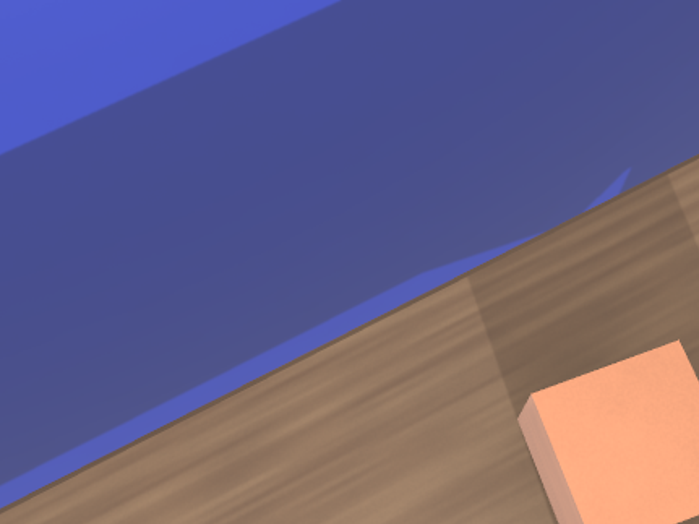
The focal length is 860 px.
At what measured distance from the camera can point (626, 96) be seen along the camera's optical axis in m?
0.663

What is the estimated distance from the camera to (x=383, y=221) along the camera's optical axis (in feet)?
2.161

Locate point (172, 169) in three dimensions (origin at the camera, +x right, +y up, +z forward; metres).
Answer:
(-0.092, 0.049, 0.461)

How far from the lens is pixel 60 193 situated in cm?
43.5

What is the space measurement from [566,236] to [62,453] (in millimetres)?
654

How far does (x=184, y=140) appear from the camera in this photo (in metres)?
0.442

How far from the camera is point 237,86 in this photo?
0.422 metres

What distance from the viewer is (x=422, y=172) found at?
612 mm

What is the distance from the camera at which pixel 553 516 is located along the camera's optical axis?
0.225 metres

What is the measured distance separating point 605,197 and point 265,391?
27.85 inches

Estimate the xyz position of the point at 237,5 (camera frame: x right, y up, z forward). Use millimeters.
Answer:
(-47, 109, 371)

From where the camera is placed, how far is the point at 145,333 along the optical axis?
0.637 metres
